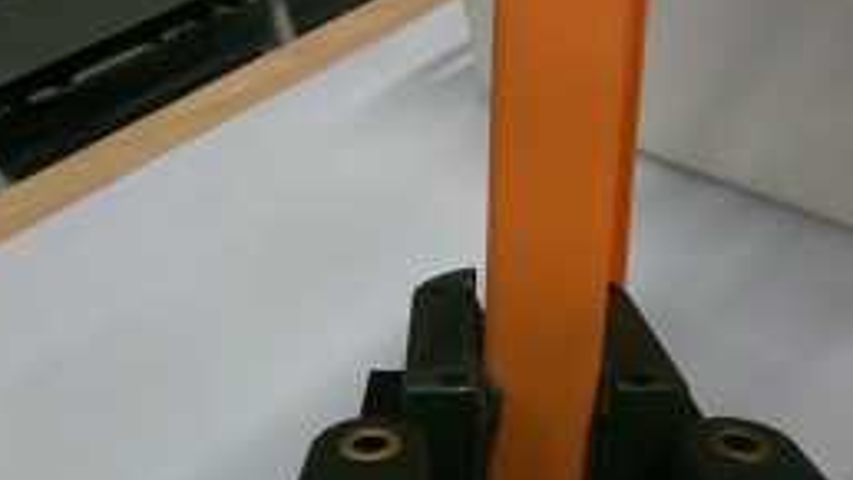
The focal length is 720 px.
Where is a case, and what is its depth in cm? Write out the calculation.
Pixel: (563, 160)
Edge pixels: (487, 283), (610, 290)
Apparent span = √((610 - 487)² + (290 - 283)²) = 123 px
True span ≈ 1.3 cm
Distance = focal length × true span / apparent span = 720 × 1.3 / 123 = 7.6 cm
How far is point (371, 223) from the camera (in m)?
0.328
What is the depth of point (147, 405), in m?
0.271
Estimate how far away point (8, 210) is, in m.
0.426
